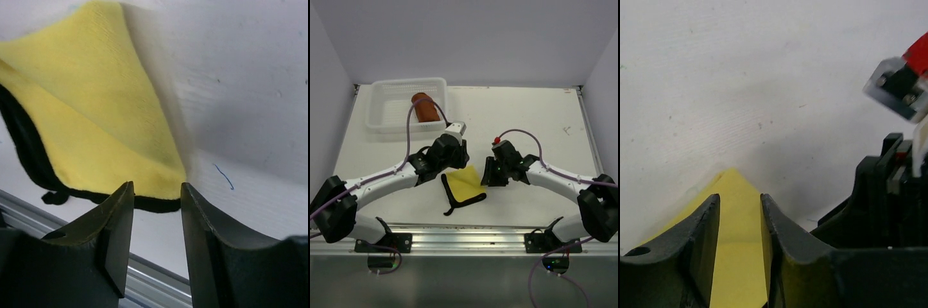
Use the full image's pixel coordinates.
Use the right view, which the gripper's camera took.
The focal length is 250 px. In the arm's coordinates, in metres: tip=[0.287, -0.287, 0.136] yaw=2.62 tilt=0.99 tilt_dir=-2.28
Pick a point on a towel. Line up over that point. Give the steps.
Towel: at (735, 256)
Going straight down, the gripper lands at: (712, 193)
Error right in the image: about 0.022 m
Error up in the image: about -0.065 m
Image right, in the arm's axes = (cos(yaw), sin(yaw)) = (cos(2.62), sin(2.62)) = (-0.867, 0.498)
Image up, in the arm's axes = (-sin(yaw), cos(yaw)) = (-0.498, -0.867)
Move = error right * image right + error up * image up = 0.022 * (-0.867, 0.498) + (-0.065) * (-0.498, -0.867) = (0.013, 0.067) m
New position = tip + move = (0.287, -0.287) + (0.013, 0.067) = (0.300, -0.220) m
Length of the move = sqrt(0.013^2 + 0.067^2) = 0.068 m
Already lined up (within 0.02 m)? 0.068 >= 0.02, so no
